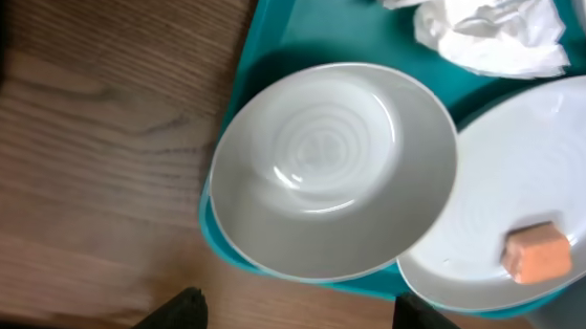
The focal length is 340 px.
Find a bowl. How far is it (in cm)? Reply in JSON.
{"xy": [333, 173], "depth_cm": 20.7}
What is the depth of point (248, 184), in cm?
19.5
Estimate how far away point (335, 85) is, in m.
0.174
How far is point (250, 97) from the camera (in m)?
0.176
